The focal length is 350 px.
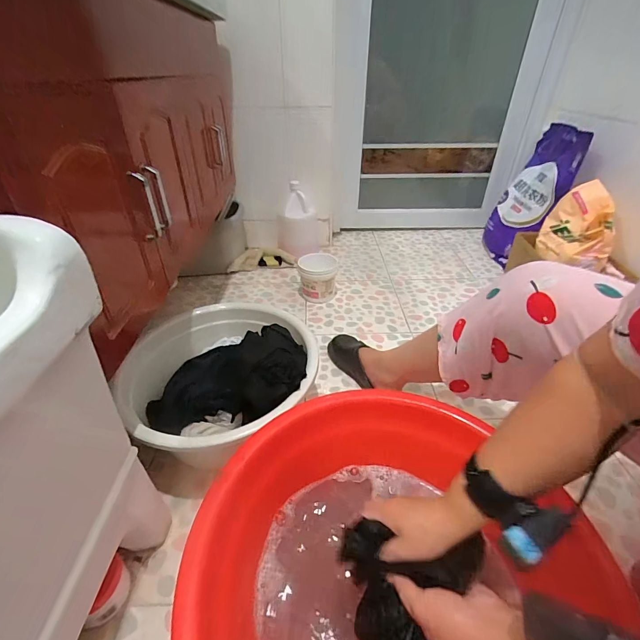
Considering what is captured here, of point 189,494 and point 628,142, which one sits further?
point 628,142

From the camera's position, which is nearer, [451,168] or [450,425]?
[450,425]

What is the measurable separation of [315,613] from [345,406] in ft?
0.90

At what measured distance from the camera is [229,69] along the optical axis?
1.11 metres

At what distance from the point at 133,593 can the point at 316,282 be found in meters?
0.79

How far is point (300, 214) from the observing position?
4.089ft

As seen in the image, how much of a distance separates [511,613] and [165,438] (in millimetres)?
476

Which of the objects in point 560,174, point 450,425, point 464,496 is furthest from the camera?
point 560,174

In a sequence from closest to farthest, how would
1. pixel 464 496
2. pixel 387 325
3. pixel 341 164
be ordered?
1. pixel 464 496
2. pixel 387 325
3. pixel 341 164

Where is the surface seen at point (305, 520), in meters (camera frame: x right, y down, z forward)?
(-0.023, 0.318, 0.555)

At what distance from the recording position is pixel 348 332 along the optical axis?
98.8 cm

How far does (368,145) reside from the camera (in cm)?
127.3

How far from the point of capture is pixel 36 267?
0.28 m

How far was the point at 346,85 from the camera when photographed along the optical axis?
980mm

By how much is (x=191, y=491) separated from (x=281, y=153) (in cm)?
118.6

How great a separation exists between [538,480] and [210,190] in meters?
1.02

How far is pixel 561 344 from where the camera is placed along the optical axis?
453 mm

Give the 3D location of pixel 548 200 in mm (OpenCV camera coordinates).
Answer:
(767, -401, 1154)

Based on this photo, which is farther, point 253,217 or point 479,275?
point 253,217

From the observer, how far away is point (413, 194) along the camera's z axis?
1447 millimetres

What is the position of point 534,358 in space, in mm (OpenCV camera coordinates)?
(298, 53, 484)

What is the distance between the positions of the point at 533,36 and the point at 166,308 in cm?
149.4

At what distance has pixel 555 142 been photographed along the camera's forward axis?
1.16 metres
